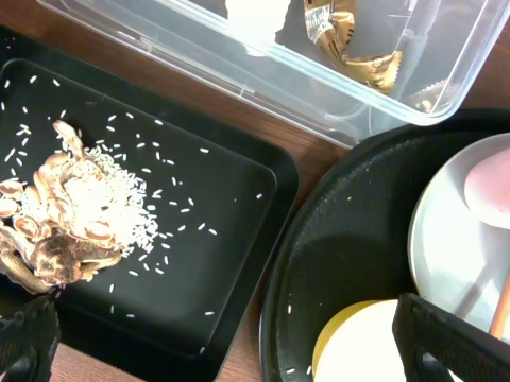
left or right: which way must the wooden chopstick at (508, 293) shift to be centred horizontally in the frame? left
If the gold wrapper at (371, 72) is your reference, is the shallow black tray at (342, 268) up or down in this image? down
Looking at this image, is the shallow black tray at (342, 268) placed to the right or the left of the wooden chopstick at (508, 293)? left
